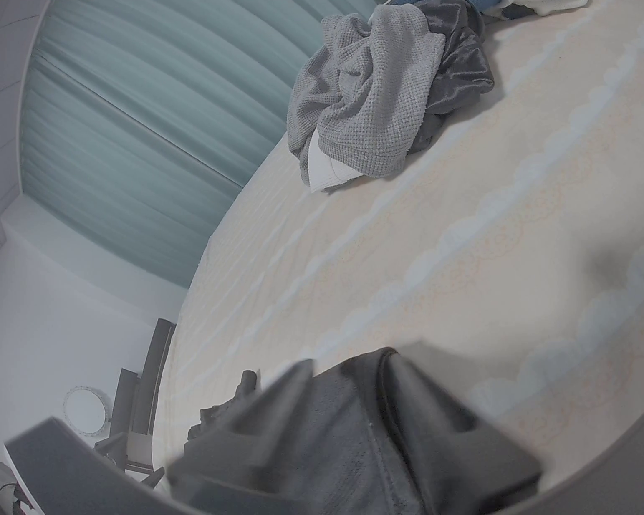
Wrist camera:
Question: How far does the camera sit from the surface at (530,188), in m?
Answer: around 0.078 m

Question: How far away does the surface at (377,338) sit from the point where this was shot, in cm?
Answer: around 12.1 cm

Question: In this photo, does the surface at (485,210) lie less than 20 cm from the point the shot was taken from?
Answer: yes

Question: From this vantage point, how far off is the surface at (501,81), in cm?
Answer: around 11.1 cm

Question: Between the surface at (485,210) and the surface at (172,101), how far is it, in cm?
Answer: around 177.5 cm

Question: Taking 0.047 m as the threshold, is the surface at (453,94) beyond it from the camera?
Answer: yes

